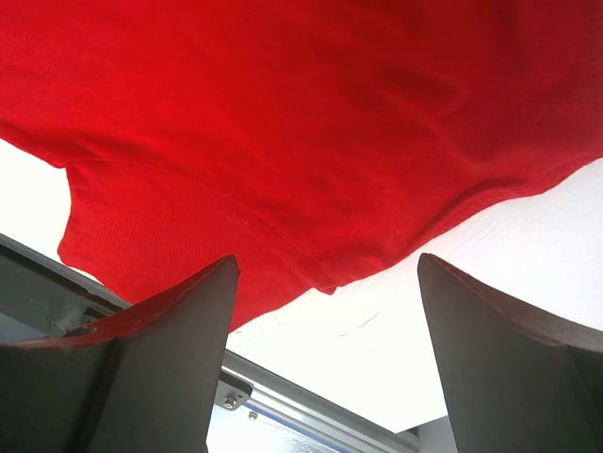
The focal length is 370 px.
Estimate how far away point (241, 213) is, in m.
0.24
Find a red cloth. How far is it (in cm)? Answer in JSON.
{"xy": [306, 139], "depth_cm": 19.2}
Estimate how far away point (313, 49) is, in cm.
16.3
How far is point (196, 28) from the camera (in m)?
0.17
